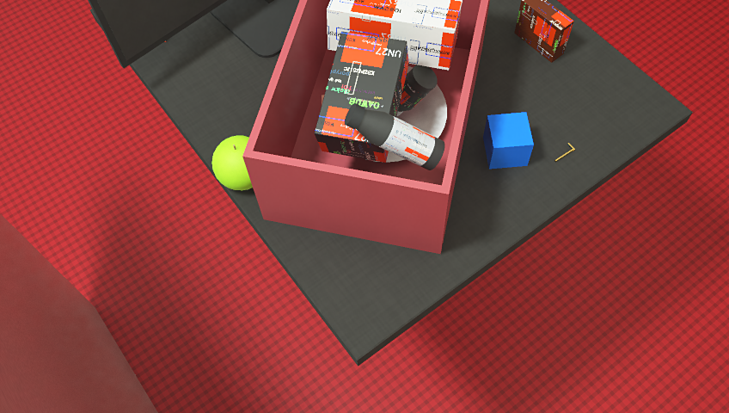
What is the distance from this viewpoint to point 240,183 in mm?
1034

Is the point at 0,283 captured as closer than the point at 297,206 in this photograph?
No

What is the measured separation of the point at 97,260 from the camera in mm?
2045

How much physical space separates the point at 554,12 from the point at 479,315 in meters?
1.00

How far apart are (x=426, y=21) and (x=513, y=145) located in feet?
0.70

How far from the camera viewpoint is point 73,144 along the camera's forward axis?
2.23 m

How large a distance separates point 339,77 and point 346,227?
20.7 cm

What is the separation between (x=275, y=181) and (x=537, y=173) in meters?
0.40

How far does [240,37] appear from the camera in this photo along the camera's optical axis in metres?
1.21

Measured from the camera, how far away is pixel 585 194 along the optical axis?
1073mm

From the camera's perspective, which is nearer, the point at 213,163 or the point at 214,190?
the point at 213,163

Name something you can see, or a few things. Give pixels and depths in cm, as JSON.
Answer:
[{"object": "bottle", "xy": [416, 87], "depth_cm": 104.8}]

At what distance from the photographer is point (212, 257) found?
2036 millimetres

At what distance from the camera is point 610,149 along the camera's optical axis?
3.582 feet

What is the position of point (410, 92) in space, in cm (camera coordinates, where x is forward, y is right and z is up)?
(106.0, 6.7, 16.6)

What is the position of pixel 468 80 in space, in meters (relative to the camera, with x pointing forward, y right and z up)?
(0.950, 0.136, 0.165)

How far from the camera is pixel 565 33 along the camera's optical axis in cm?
112.4

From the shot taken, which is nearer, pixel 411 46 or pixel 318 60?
pixel 411 46
